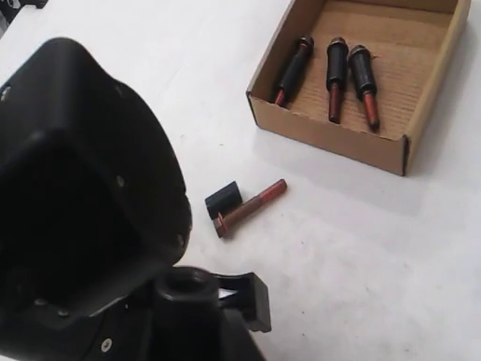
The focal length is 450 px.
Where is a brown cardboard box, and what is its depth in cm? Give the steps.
Pixel: (327, 135)
Endpoints: (274, 33), (438, 89)
Apparent size = √((438 − 274)² + (89 − 33)²) = 173 px
True size ≈ 14.2 cm
Distance from the camera = focal length × true size / apparent size = 450 × 14.2 / 173 = 36.9 cm
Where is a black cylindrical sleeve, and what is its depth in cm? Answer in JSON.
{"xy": [185, 312], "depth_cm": 9.7}
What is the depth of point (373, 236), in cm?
32.1
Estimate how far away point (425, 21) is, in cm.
39.2
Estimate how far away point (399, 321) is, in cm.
28.8
